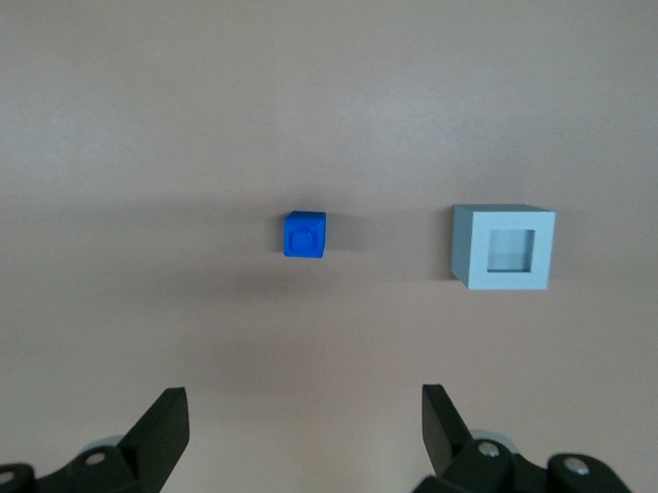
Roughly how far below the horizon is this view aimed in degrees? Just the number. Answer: 78
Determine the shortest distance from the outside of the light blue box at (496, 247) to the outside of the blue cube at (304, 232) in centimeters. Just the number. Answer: 16.0
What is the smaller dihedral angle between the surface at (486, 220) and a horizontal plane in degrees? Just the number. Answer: 6
